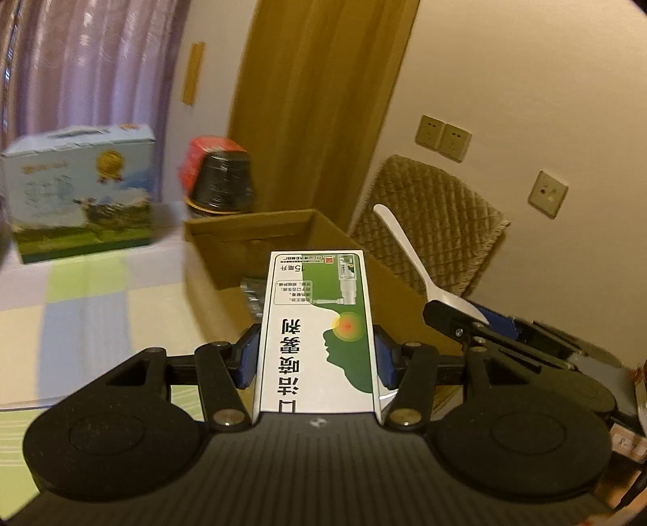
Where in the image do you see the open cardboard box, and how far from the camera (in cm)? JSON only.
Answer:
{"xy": [259, 239], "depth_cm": 44.0}

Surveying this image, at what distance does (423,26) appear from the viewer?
68.8 centimetres

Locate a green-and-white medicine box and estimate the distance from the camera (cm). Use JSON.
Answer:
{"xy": [316, 332], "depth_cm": 13.3}

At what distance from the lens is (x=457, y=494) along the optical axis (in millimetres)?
37

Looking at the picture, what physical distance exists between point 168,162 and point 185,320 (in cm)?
102.0

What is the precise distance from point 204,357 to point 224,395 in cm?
2.4

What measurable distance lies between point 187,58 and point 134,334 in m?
1.030

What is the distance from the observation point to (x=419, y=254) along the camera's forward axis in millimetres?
794

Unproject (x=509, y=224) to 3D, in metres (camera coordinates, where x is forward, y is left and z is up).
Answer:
(0.620, -0.459, 0.080)

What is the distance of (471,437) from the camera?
49 mm

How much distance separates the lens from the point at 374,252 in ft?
2.980

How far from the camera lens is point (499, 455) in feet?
0.137

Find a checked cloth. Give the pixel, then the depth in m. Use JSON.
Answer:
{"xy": [93, 300], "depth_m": 0.354}

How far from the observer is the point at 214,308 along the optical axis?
276 millimetres

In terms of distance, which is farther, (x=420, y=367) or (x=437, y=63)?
(x=437, y=63)

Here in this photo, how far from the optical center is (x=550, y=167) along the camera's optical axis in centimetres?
53.4

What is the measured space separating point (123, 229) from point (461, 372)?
20.83 inches

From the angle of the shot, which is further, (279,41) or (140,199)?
(279,41)

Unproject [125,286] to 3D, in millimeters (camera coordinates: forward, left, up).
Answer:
(397, 298, -44)

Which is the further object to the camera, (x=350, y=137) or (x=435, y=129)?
(x=350, y=137)
